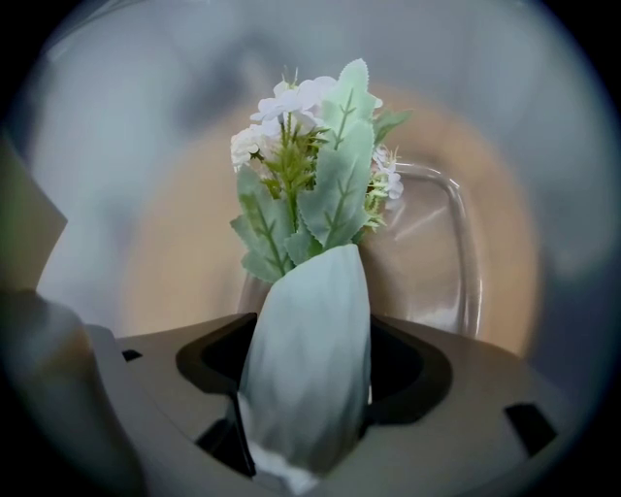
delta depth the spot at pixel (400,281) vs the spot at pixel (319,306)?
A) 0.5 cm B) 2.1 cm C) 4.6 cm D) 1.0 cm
C)
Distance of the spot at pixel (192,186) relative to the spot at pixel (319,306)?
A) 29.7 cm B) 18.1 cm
A)
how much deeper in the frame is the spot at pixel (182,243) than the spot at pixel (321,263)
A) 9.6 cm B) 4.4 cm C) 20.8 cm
A)
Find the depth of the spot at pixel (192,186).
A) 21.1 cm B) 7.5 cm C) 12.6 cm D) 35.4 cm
A)
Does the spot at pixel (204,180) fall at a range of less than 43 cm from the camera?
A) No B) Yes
B)
